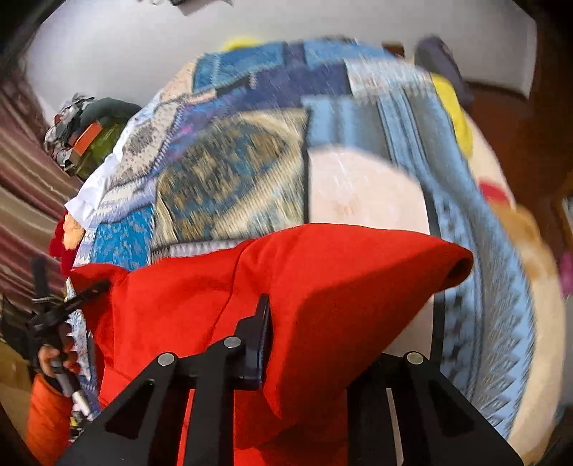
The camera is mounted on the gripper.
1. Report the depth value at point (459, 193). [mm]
153mm
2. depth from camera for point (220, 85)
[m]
0.423m
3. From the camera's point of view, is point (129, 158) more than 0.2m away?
Yes
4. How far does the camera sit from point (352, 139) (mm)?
208mm
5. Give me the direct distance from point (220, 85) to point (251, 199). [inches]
16.9in
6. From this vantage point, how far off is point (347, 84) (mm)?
252mm
